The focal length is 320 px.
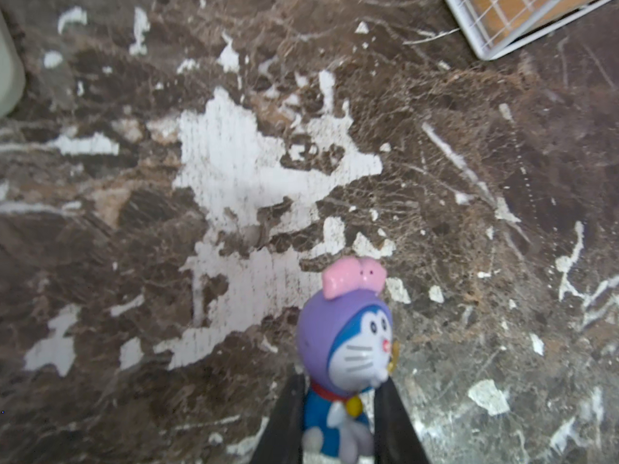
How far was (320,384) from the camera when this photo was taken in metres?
0.091

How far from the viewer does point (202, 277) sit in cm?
13.7

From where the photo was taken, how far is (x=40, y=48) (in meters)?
0.133

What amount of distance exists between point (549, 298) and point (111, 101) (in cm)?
23.0

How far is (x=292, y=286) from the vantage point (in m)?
0.143

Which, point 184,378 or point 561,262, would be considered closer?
point 184,378

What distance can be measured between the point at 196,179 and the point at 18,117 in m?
0.065

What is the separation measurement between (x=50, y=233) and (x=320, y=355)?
0.359 feet

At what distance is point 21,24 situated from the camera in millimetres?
133

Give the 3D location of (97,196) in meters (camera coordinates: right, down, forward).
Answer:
(-0.080, -0.013, 0.132)

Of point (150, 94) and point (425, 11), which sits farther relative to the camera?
point (425, 11)

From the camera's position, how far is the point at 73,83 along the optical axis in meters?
0.134

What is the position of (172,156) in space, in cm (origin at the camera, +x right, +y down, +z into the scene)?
(-5.6, -3.0, 13.9)

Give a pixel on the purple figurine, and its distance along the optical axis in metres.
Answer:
(345,346), 0.084 metres

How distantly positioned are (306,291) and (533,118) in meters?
0.167

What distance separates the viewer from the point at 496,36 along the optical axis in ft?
0.534

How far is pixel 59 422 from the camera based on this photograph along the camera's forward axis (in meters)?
0.124
